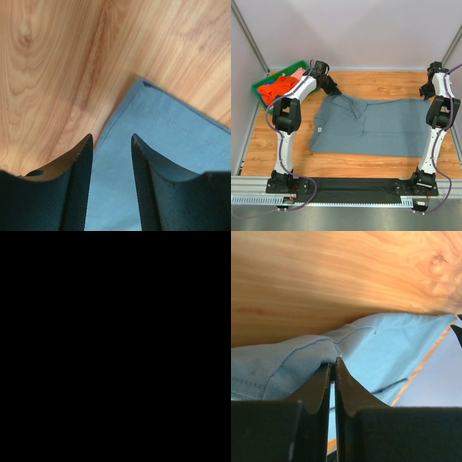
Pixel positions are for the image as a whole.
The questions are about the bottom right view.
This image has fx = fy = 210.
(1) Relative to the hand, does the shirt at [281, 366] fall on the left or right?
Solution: Relative to the gripper, the shirt at [281, 366] is on the left.
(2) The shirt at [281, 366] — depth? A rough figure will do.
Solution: In this image, the depth of the shirt at [281, 366] is roughly 14 cm.
